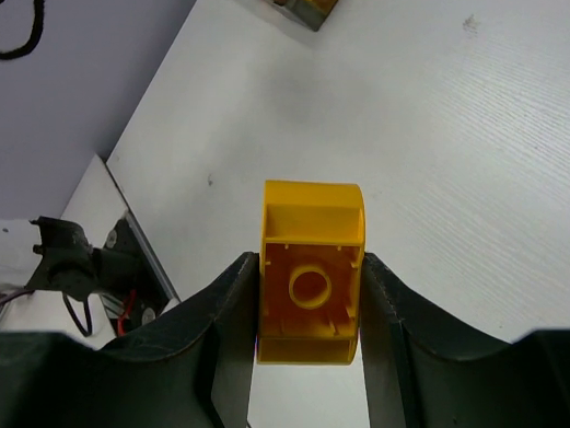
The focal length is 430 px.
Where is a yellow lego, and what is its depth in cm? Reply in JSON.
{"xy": [313, 241], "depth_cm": 12.7}
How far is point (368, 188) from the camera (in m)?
0.414
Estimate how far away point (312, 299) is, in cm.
13.2
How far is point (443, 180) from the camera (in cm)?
36.8
